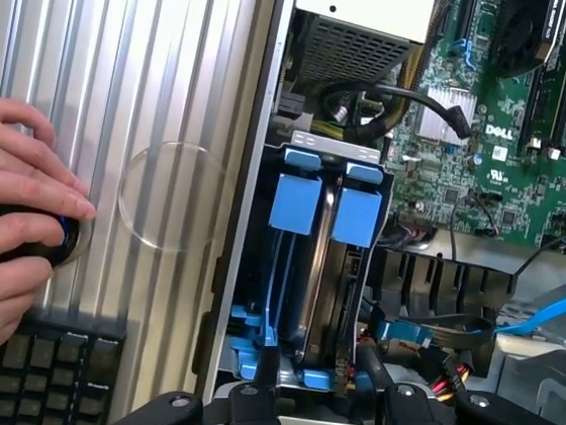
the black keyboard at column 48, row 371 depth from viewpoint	0.309 m
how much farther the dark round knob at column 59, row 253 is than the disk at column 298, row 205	0.116 m
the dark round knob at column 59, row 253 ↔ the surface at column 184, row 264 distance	0.097 m
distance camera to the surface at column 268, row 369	0.119 m
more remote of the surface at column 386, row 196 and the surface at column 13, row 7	the surface at column 13, row 7
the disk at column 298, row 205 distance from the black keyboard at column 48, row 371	0.257 m
